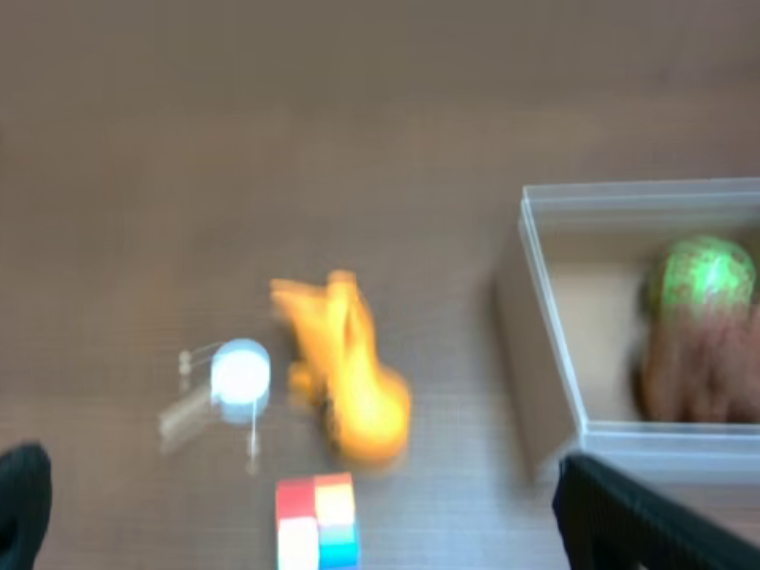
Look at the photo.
In this image, the yellow toy at 339,379 sits on the gripper's right.
In this image, the box at 596,228 sits on the gripper's right.
The gripper's remaining advance to be level with the box at 596,228 is 32 centimetres.
Depth-wise, along the approach, the yellow toy at 339,379 lies in front of the fingers by 23 centimetres.
